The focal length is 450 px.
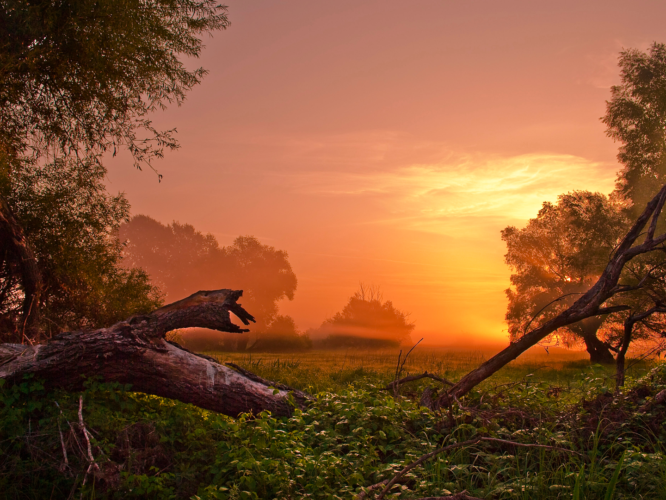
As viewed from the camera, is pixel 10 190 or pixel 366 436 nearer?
pixel 366 436

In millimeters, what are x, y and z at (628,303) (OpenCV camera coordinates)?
(13507, 2466, 20089)

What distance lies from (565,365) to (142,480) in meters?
23.5

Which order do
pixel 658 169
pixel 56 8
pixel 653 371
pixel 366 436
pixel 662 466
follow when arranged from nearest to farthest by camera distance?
pixel 662 466, pixel 366 436, pixel 653 371, pixel 56 8, pixel 658 169

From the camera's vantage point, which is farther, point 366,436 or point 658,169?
point 658,169

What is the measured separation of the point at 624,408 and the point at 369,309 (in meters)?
34.2

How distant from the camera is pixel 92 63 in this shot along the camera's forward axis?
11.9 meters

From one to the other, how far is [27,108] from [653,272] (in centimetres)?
2058

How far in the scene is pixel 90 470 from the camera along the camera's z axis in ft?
17.0

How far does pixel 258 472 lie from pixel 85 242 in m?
12.4

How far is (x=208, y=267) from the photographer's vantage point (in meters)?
47.3

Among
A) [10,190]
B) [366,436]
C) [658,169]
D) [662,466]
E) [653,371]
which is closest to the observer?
[662,466]

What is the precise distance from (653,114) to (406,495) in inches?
956

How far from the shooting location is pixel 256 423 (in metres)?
6.61

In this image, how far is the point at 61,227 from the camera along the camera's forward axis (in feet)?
46.6

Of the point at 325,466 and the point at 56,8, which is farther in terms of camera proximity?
the point at 56,8

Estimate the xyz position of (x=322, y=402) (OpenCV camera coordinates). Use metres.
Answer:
(-0.17, 2.50, 7.34)

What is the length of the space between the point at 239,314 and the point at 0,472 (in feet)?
12.3

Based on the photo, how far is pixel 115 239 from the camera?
15.6 m

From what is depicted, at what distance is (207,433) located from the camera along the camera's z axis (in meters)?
6.43

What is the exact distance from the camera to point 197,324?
7886 millimetres

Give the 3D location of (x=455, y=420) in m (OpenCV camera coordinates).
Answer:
(1.79, 2.47, 6.44)

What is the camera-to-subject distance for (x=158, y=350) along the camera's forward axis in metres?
7.14
